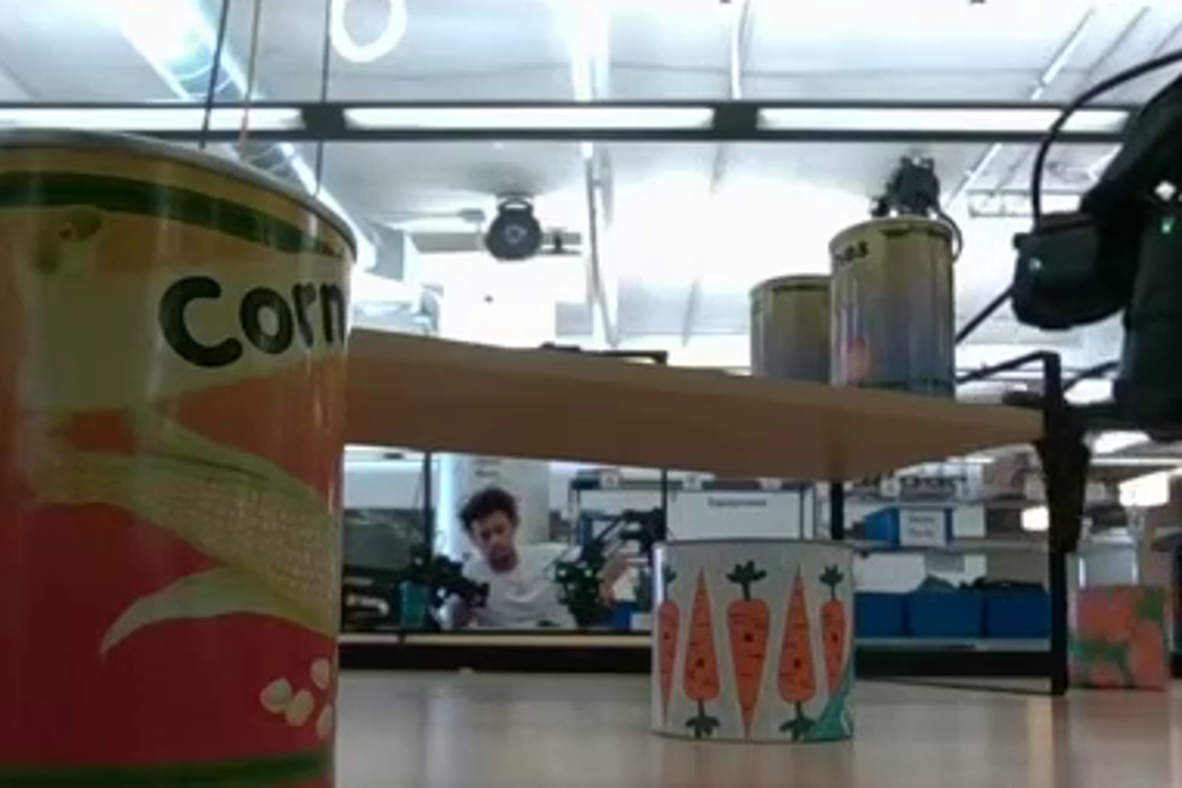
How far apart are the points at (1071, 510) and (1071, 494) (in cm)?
1.0
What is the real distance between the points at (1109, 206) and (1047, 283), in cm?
5.7
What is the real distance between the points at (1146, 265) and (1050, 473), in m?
0.131
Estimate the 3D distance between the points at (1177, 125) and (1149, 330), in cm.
11.4
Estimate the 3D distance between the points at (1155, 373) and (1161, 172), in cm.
12.0
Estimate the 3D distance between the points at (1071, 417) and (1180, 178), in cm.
14.8
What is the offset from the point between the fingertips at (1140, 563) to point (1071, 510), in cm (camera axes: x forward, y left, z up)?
1.9, 3.2, 3.1
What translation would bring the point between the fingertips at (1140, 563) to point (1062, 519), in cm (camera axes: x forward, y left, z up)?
1.8, 3.8, 2.6
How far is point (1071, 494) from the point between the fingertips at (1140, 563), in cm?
5.6
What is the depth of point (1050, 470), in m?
0.617
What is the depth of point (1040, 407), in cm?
61.6
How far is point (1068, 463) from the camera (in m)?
0.618
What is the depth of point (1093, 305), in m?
0.636
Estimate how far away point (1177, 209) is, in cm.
58.1
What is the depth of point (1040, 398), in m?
0.617
